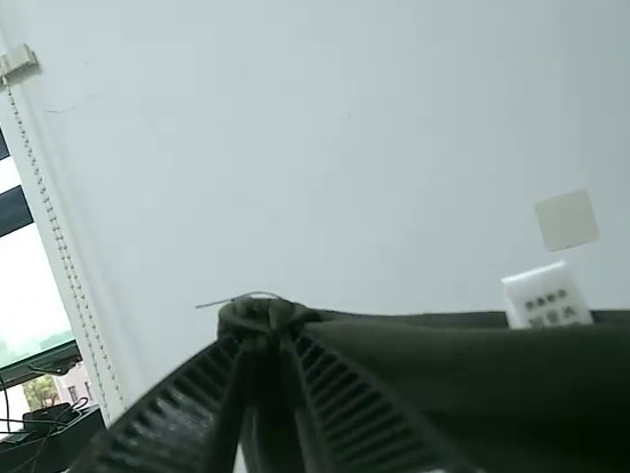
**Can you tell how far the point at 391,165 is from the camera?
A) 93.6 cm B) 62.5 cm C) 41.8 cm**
B

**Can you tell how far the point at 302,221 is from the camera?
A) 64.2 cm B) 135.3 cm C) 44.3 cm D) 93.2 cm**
A

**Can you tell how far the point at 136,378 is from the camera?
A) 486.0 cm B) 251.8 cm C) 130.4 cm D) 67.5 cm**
D

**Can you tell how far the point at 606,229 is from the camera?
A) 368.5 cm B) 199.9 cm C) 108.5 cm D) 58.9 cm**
D

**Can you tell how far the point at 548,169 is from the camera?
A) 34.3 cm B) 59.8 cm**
B

